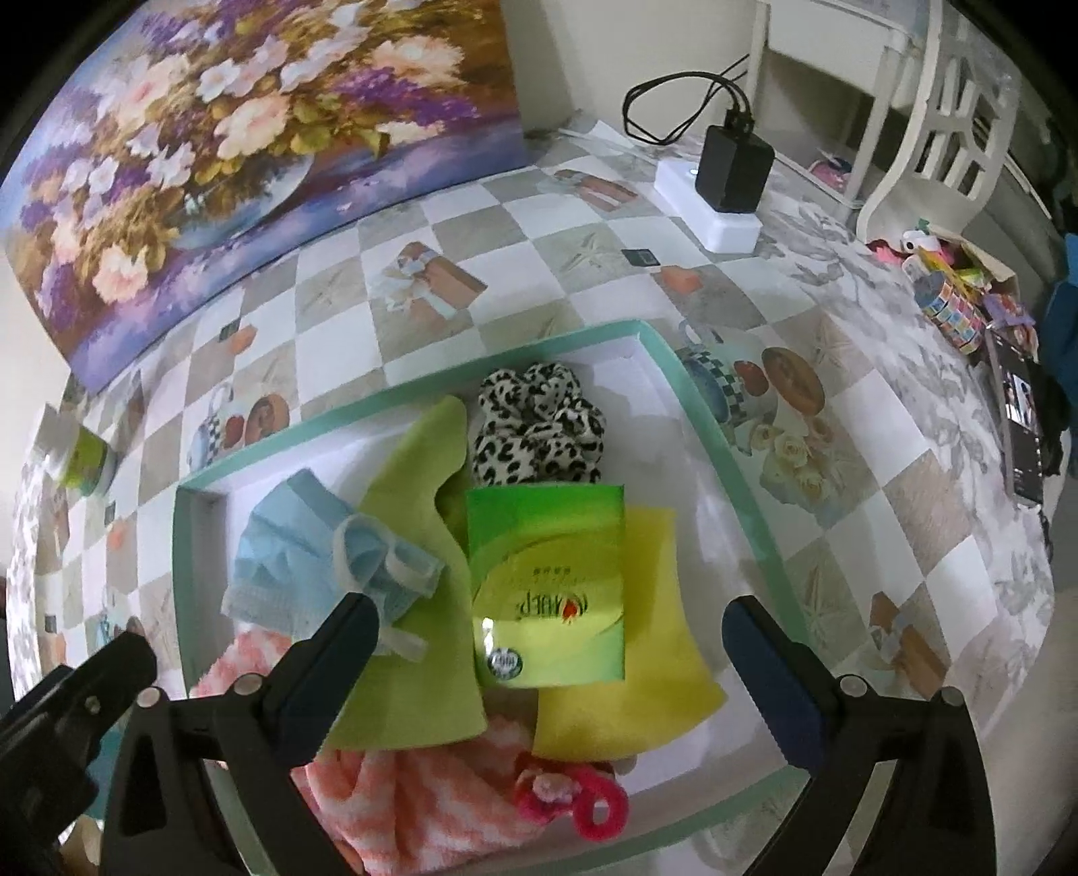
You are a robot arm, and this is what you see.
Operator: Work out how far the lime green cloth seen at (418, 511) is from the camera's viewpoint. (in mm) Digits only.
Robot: 159
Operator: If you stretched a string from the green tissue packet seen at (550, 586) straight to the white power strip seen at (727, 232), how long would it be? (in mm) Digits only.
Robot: 295
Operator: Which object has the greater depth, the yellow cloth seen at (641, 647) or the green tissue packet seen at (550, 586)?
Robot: yellow cloth
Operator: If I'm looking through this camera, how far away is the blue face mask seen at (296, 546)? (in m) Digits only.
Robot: 0.134
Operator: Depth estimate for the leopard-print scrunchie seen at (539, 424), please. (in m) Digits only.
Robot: 0.180
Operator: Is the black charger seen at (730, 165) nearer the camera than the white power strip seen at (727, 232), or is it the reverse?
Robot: black charger
